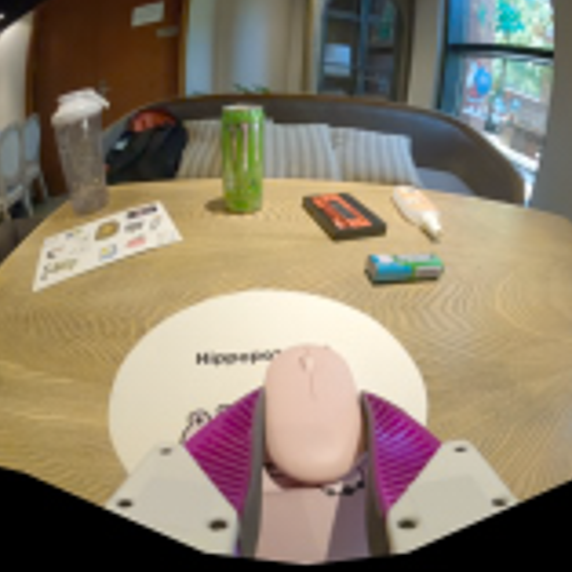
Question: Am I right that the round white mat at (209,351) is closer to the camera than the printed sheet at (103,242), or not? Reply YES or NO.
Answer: YES.

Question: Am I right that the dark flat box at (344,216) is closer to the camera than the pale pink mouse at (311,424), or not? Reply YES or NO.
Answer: NO.

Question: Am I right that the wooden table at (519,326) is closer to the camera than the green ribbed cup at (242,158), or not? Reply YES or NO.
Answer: YES.

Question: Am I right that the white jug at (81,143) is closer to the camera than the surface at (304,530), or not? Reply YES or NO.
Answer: NO.

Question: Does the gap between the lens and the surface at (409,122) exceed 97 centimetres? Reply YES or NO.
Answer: YES.

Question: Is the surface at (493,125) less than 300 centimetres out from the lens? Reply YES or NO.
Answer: YES.

